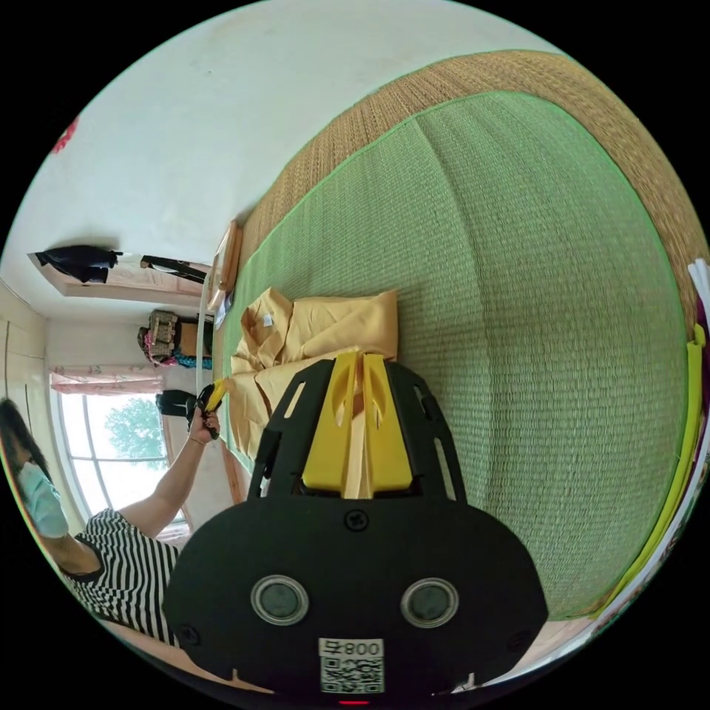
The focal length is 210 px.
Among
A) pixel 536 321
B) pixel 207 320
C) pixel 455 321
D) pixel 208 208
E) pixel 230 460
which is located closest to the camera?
pixel 536 321

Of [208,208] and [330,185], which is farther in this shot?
[208,208]

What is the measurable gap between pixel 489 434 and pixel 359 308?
0.249 meters

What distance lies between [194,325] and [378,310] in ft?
11.482

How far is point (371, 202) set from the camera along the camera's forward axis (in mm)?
326

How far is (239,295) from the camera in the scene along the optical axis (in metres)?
0.879

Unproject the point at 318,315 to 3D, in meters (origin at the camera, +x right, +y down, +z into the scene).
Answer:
(-0.081, -0.092, 0.396)

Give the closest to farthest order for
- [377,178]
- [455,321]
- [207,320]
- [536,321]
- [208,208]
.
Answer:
1. [536,321]
2. [455,321]
3. [377,178]
4. [208,208]
5. [207,320]

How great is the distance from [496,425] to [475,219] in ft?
0.833

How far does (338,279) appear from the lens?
386mm

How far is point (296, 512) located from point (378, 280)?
0.324 m

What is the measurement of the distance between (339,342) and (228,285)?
3.127ft

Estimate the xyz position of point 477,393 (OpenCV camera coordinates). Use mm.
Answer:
(135, 35, 214)

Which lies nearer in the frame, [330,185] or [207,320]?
[330,185]

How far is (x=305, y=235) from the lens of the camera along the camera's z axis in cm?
48.2

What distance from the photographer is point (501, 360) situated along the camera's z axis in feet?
0.641

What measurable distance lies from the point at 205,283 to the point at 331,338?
1.526m

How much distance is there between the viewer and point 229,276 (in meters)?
0.914

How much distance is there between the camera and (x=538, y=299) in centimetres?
16.4

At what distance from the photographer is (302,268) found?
0.479 m

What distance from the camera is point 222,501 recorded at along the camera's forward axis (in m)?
3.233

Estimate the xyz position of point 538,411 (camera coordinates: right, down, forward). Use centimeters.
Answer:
(18.7, 5.1, 16.6)

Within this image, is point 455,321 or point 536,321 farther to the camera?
point 455,321
